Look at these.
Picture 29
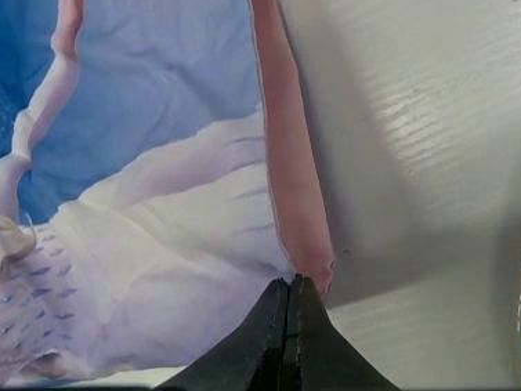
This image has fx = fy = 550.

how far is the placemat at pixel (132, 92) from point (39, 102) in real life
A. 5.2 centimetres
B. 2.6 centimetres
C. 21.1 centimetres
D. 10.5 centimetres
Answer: A
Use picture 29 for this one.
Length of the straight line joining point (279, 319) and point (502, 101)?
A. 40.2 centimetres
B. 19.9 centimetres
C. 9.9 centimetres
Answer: C
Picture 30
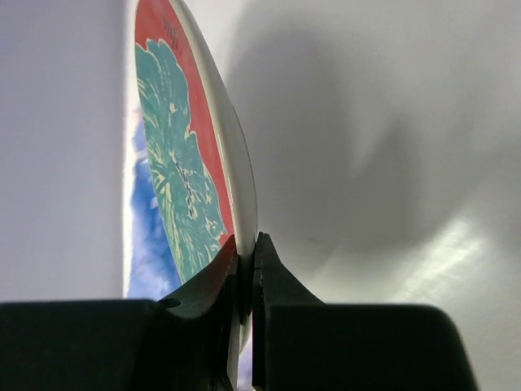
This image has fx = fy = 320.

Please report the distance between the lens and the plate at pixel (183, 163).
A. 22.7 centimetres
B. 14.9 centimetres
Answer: A
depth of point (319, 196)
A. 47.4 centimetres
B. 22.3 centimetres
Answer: B
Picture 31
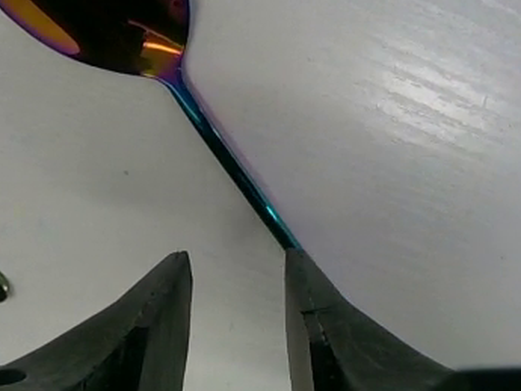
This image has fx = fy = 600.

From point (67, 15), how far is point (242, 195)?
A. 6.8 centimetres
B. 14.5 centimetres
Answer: A
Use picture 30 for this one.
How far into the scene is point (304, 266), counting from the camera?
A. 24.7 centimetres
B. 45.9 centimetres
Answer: A
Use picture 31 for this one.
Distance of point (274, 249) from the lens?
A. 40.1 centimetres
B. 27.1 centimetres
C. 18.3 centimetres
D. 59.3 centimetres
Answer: C
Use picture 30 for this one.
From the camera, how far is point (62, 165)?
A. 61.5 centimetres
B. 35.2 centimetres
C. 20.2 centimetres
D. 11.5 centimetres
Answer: A
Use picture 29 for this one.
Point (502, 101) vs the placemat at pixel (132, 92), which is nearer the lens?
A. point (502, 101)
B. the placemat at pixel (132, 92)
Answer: A
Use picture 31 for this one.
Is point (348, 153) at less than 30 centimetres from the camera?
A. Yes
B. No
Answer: A
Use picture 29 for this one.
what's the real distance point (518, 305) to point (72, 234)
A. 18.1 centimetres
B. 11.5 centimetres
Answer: A
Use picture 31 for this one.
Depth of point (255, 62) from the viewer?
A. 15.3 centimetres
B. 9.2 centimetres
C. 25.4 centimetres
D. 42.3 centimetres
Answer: A
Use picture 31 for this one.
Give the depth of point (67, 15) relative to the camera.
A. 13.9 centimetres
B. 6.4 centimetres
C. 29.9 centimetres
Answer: A
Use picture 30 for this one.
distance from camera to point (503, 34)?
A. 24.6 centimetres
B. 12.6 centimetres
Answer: B
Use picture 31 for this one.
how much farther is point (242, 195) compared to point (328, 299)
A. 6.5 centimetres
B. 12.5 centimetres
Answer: A
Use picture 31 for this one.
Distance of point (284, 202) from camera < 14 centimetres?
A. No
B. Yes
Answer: A
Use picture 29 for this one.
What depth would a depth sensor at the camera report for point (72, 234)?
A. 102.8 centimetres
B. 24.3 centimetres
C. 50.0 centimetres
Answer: B
